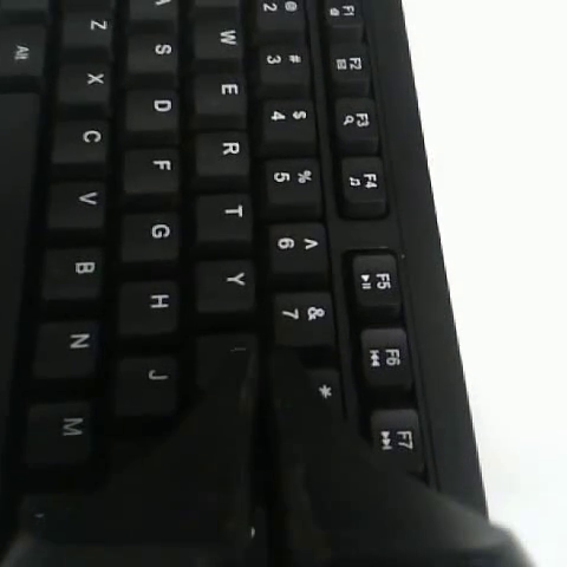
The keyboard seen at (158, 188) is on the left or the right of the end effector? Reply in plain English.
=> Looks like left.
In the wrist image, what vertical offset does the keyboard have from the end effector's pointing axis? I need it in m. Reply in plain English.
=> 0.037 metres up in the tool frame.
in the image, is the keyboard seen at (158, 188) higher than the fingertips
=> Yes.
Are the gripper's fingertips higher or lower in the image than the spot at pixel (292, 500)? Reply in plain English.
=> The gripper's fingertips are higher in the image.
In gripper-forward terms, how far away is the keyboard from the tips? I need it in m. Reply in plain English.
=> Roughly 0.051 metres ahead of the tips.
